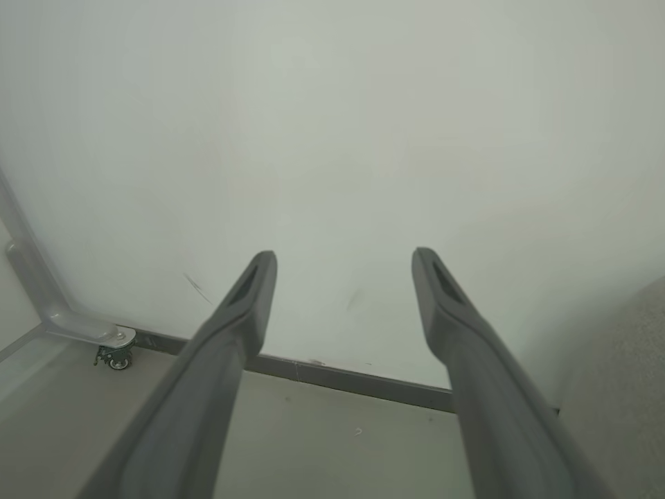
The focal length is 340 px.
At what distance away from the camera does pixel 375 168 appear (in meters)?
0.369

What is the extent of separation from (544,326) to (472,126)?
0.836 ft

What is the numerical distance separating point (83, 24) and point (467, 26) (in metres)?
0.419

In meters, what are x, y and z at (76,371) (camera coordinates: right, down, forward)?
(-0.493, 0.236, 0.640)

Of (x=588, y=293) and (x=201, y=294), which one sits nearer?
(x=588, y=293)

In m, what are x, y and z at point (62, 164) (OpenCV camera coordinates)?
(-0.406, -0.128, 0.498)

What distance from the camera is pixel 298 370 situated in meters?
0.584

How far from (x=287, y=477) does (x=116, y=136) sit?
1.690 ft

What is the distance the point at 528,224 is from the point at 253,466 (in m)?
0.472

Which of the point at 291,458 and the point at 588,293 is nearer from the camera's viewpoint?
the point at 588,293

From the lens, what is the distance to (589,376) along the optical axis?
319mm

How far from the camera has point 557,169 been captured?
0.317m

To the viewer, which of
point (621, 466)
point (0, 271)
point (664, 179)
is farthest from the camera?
point (0, 271)

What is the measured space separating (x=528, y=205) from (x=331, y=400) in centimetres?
41.7

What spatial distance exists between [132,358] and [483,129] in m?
0.714

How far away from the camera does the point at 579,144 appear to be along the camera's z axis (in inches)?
11.86

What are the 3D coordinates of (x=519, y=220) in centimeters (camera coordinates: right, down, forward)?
(19.2, -3.0, 35.1)

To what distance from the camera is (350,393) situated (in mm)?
574

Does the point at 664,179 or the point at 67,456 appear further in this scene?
the point at 67,456

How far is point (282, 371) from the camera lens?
59.6 centimetres

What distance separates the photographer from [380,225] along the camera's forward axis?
1.318 feet

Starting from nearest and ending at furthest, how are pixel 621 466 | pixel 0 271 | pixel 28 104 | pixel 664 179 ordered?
pixel 621 466 → pixel 664 179 → pixel 28 104 → pixel 0 271

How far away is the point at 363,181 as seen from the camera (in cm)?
38.0
